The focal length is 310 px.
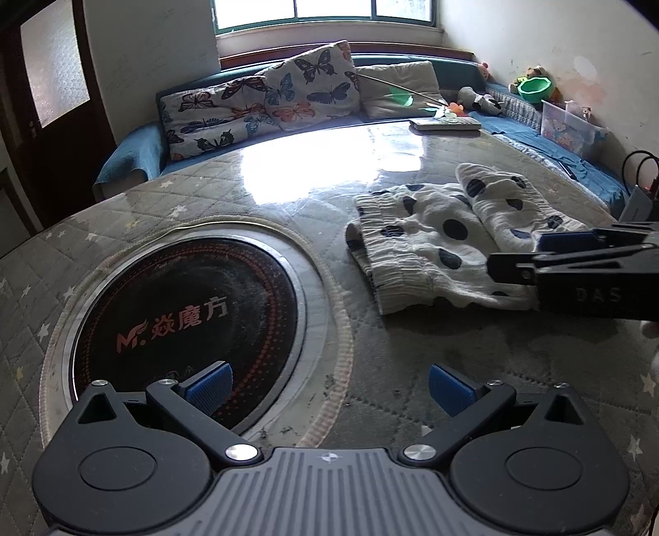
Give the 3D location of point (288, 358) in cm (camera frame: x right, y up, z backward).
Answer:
(-3.0, -4.7, -20.7)

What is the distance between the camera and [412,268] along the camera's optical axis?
0.686 feet

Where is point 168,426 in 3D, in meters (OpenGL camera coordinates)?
(-0.048, -0.039, -0.074)

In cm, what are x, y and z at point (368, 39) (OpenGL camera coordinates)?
(29.1, 206.3, -187.7)

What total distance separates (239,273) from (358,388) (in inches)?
5.88

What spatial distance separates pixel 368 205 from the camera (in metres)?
0.255

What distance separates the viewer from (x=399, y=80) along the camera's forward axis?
59.04 inches

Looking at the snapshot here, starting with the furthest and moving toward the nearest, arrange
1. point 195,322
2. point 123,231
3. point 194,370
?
point 123,231 → point 195,322 → point 194,370

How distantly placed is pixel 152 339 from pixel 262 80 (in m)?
1.623

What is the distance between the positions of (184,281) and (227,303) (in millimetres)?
59

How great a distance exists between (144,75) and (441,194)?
6.233 feet

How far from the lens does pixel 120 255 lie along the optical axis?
0.972ft

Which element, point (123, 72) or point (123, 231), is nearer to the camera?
point (123, 231)

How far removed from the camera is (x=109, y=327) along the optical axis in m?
0.229

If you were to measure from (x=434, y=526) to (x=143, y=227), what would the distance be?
1.330 feet

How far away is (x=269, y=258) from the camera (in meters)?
0.280

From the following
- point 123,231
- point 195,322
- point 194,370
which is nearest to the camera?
point 194,370

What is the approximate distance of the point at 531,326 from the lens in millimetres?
204

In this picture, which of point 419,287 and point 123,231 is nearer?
point 419,287

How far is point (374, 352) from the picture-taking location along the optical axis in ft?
0.662

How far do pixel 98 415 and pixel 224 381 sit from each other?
0.205ft

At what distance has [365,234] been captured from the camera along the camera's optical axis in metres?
0.240

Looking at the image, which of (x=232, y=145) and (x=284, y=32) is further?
(x=284, y=32)
